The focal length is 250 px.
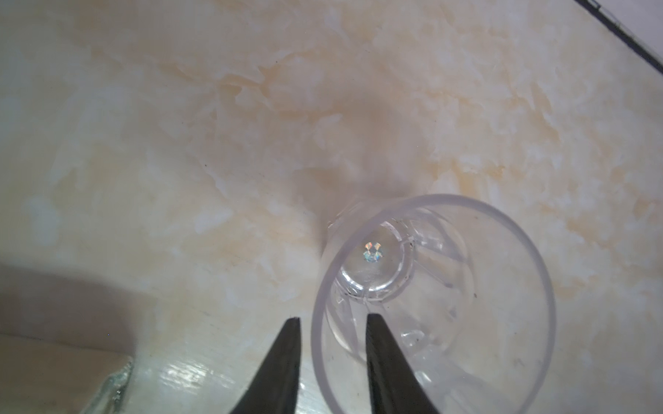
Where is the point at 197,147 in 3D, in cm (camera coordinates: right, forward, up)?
(-8.3, 15.1, 3.5)

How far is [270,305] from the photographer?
163 millimetres

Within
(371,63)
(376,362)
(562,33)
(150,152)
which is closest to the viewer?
(376,362)

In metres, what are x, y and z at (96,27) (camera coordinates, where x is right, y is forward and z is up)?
(-0.138, 0.139, 0.099)

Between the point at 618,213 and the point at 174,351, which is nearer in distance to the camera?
the point at 174,351

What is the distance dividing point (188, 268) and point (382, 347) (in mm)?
127

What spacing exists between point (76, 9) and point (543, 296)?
370mm

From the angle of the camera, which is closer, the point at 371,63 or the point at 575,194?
the point at 371,63

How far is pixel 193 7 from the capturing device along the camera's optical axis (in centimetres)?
14.8

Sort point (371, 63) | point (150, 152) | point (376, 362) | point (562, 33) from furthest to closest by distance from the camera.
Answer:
point (562, 33)
point (371, 63)
point (150, 152)
point (376, 362)

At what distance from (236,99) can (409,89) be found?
0.122m

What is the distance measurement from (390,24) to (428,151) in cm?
9.1

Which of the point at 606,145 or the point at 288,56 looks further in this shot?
the point at 606,145

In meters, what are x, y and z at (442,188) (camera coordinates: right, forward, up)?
(0.083, 0.184, 0.014)

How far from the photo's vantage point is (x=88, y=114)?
0.140 metres

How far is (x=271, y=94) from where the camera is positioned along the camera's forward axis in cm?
15.9

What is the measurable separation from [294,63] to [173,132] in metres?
0.087

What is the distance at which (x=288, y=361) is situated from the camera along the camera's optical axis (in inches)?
2.89

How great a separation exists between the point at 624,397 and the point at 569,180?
0.182 meters

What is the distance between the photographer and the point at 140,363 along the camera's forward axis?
14.9 centimetres

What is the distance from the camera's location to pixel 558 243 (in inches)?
8.08

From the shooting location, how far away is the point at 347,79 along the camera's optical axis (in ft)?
0.552

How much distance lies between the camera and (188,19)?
0.485ft
